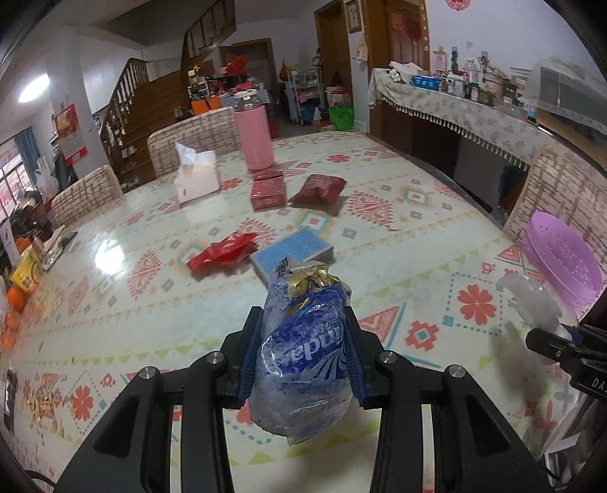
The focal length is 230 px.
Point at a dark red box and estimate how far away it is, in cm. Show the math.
Pixel: (267, 192)
Opposite edges: (251, 191), (285, 186)
Apparent span = sqrt((285 - 251)**2 + (191 - 186)**2) = 34 px
True span ~ 5.9 cm
Depth = focal length * true span / apparent span = 230 * 5.9 / 34 = 39.9 cm
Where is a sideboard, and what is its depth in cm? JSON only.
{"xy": [474, 113], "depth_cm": 73.7}
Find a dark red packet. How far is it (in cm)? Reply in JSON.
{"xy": [318, 189], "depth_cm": 34.3}
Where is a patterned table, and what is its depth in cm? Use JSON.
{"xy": [114, 303], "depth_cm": 26.4}
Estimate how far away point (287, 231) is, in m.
0.328
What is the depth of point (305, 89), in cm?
324.9
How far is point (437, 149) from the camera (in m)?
1.378
